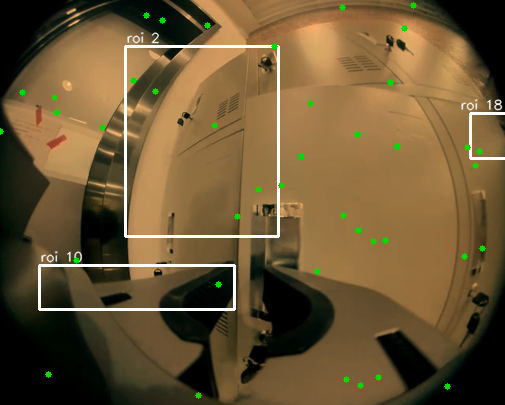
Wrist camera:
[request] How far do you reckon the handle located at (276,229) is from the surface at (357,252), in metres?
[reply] Approximately 0.093 m.
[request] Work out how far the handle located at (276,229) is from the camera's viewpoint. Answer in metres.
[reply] Approximately 0.145 m.
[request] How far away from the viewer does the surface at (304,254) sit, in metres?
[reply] Approximately 0.125 m.
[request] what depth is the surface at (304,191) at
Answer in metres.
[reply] Approximately 0.134 m.
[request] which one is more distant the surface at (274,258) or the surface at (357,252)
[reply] The surface at (274,258).
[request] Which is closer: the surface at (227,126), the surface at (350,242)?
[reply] The surface at (350,242).
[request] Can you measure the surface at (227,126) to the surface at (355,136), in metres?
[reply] Approximately 0.226 m.
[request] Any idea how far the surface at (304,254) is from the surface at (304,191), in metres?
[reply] Approximately 0.072 m.
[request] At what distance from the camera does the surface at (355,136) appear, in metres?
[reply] Approximately 0.108 m.
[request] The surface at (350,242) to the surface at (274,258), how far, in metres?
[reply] Approximately 0.087 m.
